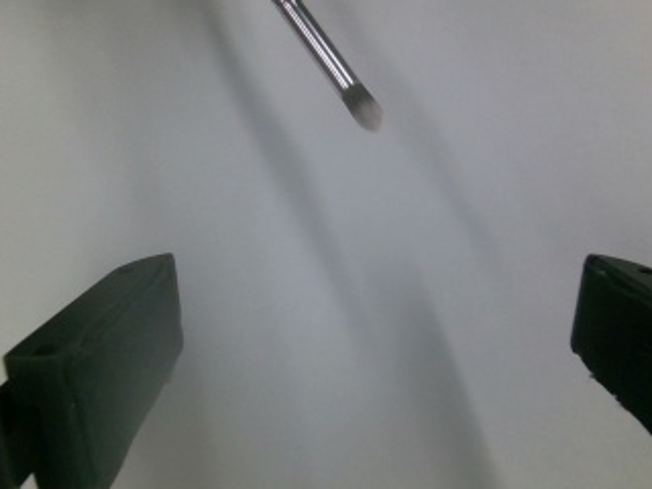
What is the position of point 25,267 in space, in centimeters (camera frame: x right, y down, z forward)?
(-12.0, 0.9, 17.8)

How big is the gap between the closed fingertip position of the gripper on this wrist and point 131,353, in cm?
6.0

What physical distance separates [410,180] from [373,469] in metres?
0.111

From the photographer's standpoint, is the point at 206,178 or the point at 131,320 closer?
the point at 131,320

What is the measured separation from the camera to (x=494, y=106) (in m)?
0.193

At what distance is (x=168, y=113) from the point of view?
0.200m

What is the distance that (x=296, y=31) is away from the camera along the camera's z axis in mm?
202

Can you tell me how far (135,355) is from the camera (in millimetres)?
74

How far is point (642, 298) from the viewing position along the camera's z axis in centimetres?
7.4

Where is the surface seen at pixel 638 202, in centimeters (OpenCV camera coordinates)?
(12.8, -1.7, 17.6)

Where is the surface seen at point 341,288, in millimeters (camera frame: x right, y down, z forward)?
(6, 17, 171)

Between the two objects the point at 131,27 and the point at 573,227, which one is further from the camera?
the point at 131,27

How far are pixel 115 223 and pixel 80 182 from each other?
0.085 ft

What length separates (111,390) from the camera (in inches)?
2.64

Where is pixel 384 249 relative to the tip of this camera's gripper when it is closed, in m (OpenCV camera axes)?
(0.011, -0.004, 0.063)

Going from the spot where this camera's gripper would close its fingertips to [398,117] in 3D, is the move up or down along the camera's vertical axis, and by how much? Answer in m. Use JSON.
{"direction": "up", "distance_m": 0.062}

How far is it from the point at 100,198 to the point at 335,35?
0.129 metres

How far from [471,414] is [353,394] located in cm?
4.2

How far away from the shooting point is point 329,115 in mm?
196

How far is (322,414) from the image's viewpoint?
15.6 centimetres

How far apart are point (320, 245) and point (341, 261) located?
11 millimetres

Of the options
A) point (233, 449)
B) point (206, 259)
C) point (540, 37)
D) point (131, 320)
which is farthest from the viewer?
point (540, 37)

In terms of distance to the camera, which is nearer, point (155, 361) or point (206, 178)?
point (155, 361)

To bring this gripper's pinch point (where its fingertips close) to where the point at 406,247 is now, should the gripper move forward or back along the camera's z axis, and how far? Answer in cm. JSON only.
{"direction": "forward", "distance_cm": 6.2}

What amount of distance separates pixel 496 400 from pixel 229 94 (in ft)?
0.552

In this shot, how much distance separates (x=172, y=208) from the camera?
7.26 inches

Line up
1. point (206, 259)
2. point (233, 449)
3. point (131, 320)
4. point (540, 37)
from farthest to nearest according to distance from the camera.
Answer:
1. point (540, 37)
2. point (206, 259)
3. point (233, 449)
4. point (131, 320)
